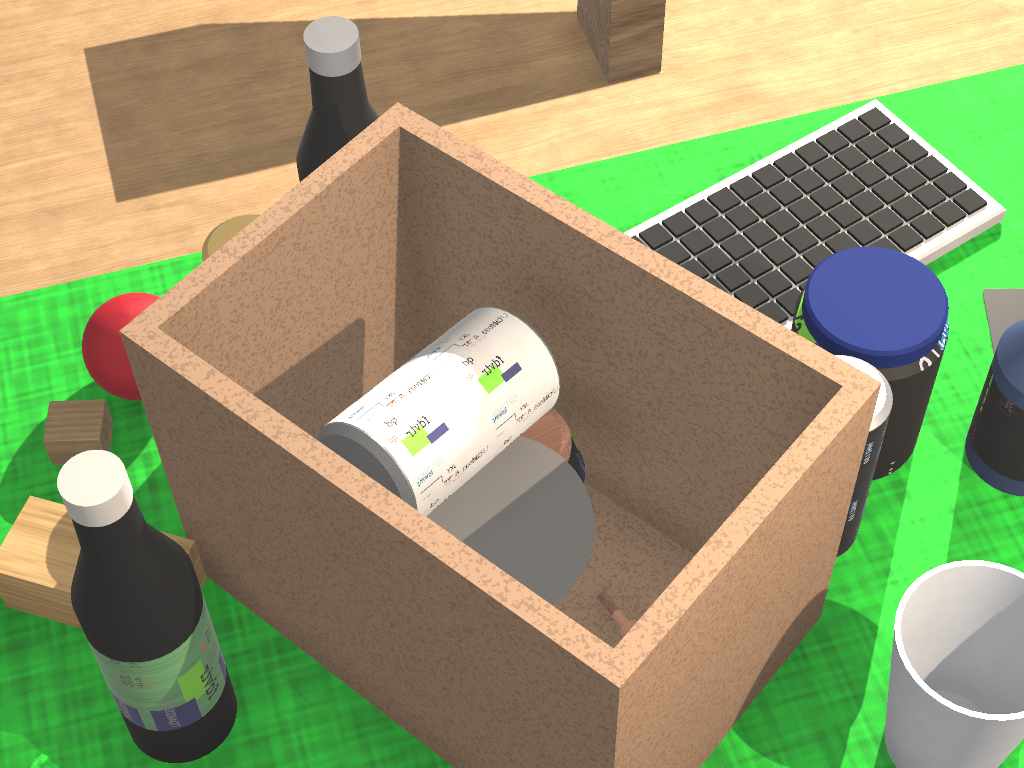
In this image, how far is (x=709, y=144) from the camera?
118.2 cm

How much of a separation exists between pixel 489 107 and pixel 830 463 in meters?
1.782

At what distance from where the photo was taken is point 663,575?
97.0 centimetres

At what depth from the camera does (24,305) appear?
1.105 metres

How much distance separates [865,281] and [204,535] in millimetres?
393

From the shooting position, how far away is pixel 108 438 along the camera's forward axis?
3.380 ft

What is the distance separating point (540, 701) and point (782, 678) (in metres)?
0.224

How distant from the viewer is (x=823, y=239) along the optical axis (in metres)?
1.106

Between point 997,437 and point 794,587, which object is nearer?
point 794,587

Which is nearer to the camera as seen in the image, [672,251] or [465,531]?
[465,531]

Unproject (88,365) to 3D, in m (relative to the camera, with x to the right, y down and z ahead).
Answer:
(-0.257, -0.011, 1.022)

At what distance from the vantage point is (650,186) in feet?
3.802

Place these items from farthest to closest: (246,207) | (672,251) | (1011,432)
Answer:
(246,207), (672,251), (1011,432)

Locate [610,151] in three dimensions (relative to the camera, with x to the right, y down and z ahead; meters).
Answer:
(0.142, -0.336, 2.438)

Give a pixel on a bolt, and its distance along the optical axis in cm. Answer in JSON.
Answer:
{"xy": [616, 613], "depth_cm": 94.6}

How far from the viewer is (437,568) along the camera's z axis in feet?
2.410

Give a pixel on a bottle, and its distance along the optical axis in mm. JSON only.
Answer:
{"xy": [145, 617], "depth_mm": 793}

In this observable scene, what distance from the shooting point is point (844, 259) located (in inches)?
37.38

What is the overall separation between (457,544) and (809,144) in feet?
1.761
